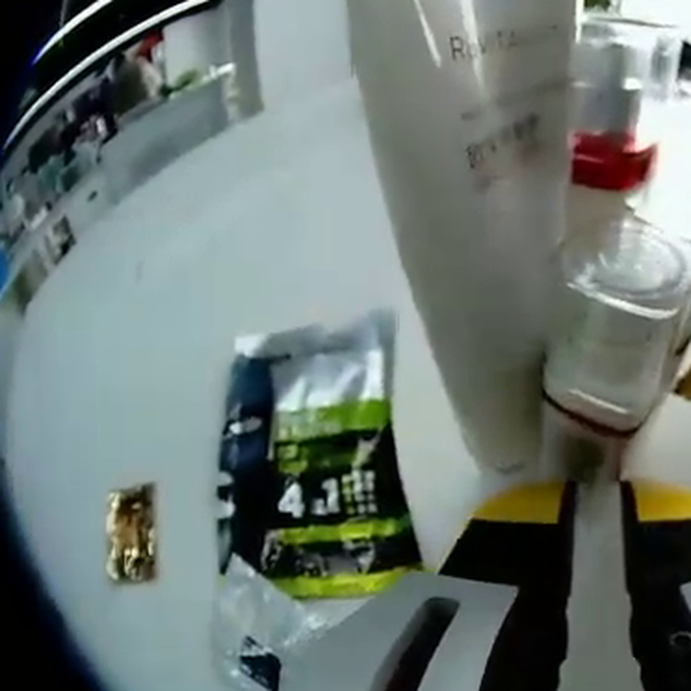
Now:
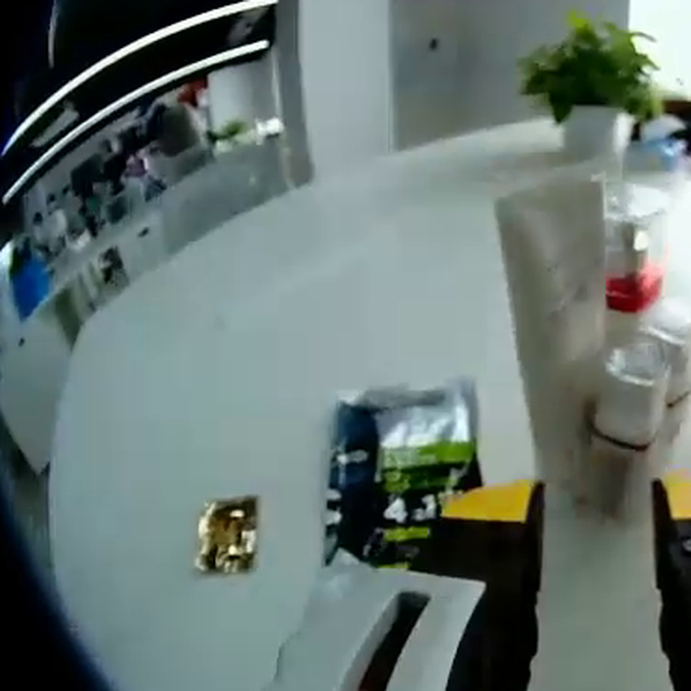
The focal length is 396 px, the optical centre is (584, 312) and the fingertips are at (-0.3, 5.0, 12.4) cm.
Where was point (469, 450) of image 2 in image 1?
[381, 412]
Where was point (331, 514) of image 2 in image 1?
[222, 506]
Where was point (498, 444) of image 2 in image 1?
[420, 403]
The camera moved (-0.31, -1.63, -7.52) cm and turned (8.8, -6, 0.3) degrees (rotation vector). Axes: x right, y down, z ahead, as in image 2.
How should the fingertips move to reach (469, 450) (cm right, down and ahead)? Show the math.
Match in image 1: (381, 412)
Lens distortion: too large to triangulate
Depth ≈ 24.6 cm
Right of the camera ≈ -7.7 cm
Down from the camera ≈ 9.2 cm
Offset = (right, down, depth) − fingertips = (-7.7, 9.2, 24.6) − (-0.3, 5.0, 12.4) = (-7.4, 4.2, 12.2) cm
Would closing now pinch that exact spot? no
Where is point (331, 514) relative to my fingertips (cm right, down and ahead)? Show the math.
Match in image 1: (222, 506)
Lens distortion: too large to triangulate
Depth ≈ 19.2 cm
Right of the camera ≈ -16.4 cm
Down from the camera ≈ 13.1 cm
Offset = (right, down, depth) − fingertips = (-16.4, 13.1, 19.2) − (-0.3, 5.0, 12.4) = (-16.1, 8.1, 6.8) cm
Would closing now pinch that exact spot? no
